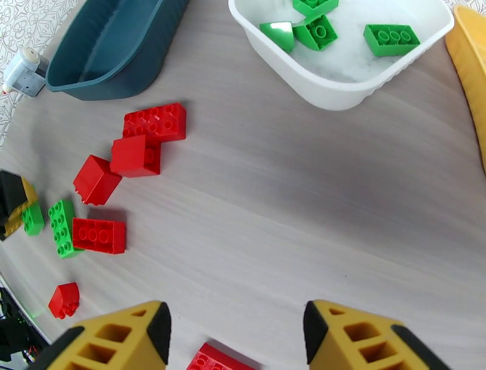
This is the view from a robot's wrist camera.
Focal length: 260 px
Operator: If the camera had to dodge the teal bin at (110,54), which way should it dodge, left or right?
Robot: right
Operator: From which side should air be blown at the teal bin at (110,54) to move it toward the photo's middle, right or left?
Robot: left
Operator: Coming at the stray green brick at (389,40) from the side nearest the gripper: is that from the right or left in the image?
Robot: left
